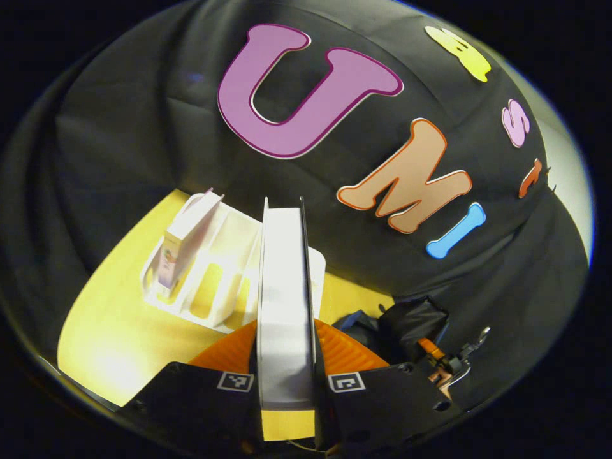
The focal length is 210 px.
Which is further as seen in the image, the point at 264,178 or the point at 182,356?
the point at 264,178

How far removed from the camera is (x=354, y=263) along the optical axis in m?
0.733

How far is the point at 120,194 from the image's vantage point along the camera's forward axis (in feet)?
1.349

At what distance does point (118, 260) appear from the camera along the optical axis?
32.4 centimetres

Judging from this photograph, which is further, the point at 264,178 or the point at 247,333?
the point at 264,178

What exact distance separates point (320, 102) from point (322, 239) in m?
0.438

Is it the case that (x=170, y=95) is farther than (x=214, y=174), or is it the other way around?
(x=214, y=174)

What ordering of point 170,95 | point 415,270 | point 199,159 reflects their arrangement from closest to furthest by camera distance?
point 170,95, point 199,159, point 415,270

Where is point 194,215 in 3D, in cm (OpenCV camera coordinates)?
(-18.7, -2.8, 30.5)

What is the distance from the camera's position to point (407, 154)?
406 millimetres

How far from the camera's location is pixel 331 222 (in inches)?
22.71

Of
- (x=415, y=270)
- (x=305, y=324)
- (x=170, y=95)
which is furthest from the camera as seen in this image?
(x=415, y=270)

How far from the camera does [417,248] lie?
68.8 centimetres

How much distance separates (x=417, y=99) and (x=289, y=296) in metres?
0.509

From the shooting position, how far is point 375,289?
907mm

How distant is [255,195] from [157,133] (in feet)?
1.078

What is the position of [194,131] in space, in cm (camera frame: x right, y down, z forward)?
(-25.3, -26.3, 37.3)

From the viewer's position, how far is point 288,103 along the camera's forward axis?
0.333m

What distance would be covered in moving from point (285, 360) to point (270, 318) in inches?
1.22

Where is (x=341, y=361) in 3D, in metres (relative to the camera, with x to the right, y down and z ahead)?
(0.019, 0.074, 0.081)

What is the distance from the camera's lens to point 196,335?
358 millimetres

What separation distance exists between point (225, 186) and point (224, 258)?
224mm

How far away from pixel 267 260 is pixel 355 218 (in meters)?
0.467
